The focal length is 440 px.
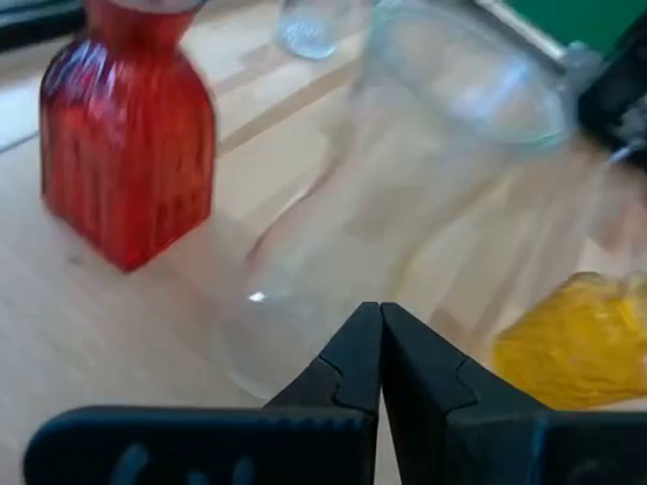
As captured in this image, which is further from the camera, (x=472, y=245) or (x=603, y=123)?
(x=603, y=123)

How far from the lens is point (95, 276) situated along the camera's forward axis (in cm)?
18.3

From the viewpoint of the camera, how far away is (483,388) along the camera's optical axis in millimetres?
62

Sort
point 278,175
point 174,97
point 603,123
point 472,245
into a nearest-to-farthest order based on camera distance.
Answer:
1. point 174,97
2. point 278,175
3. point 472,245
4. point 603,123

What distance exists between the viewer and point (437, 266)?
1.038 feet

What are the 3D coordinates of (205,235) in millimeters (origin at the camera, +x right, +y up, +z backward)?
(-56, 3, -212)

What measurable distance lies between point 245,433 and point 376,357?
0.136 ft

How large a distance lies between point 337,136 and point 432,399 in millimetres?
315

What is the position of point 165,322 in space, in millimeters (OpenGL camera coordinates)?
(-65, -33, -182)

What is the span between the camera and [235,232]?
8.60 inches

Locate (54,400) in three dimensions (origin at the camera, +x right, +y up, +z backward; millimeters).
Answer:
(-93, -55, -154)

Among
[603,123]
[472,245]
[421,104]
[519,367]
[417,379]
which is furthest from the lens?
[603,123]

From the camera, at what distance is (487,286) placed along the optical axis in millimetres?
322

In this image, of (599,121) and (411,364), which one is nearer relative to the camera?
(411,364)

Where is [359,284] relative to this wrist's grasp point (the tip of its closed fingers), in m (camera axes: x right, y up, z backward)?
(0.008, -0.008, -0.174)

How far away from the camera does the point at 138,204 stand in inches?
6.55

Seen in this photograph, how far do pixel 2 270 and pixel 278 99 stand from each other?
0.796 ft

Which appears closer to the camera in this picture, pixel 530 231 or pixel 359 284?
pixel 359 284

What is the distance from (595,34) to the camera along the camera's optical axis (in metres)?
0.681

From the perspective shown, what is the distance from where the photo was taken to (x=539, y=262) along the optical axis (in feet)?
1.175

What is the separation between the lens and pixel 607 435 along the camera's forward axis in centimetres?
3.4

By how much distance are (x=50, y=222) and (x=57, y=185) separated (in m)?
0.021

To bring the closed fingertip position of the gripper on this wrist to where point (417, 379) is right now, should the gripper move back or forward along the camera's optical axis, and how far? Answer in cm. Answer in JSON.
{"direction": "back", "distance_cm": 3.9}

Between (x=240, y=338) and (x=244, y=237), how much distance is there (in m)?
0.053

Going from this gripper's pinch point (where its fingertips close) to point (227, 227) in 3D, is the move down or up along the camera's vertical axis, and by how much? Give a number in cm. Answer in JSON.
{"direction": "up", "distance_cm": 2.8}

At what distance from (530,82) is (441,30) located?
0.133 metres

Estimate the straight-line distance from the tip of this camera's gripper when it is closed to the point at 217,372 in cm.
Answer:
9.6
